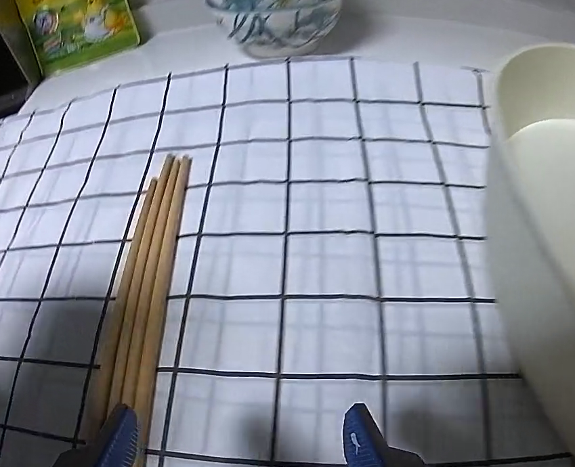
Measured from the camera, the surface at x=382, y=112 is 28.0 cm away.
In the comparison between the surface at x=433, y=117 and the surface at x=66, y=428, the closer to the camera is the surface at x=66, y=428.
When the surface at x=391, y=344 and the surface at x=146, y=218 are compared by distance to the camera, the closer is the surface at x=391, y=344.
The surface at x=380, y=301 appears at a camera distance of 19.2 cm.
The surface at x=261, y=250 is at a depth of 21.6 cm.
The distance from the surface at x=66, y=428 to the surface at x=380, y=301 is 16.3 cm.
